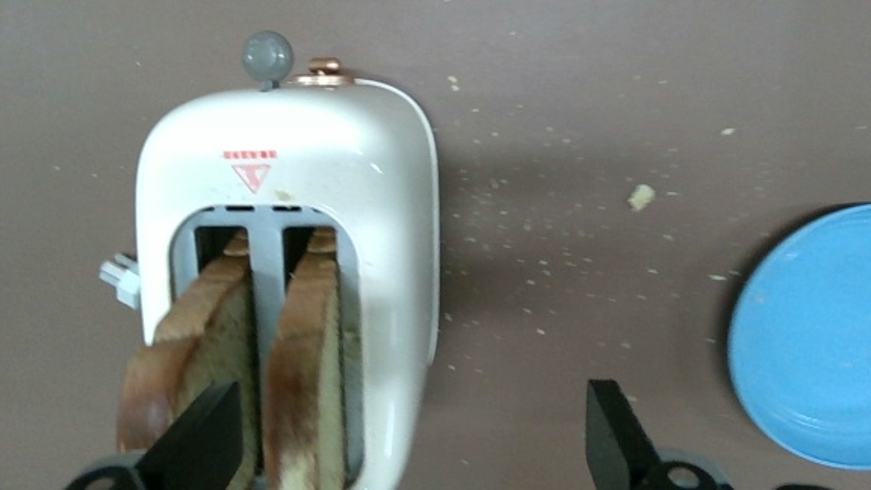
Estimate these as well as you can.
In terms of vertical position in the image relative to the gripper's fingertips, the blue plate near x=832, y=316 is further up.
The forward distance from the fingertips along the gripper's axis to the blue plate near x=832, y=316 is 25.3 cm.
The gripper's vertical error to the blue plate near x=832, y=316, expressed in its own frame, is 6.6 cm down.
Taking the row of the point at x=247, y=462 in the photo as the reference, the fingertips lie above it.
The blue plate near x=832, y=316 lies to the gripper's right.
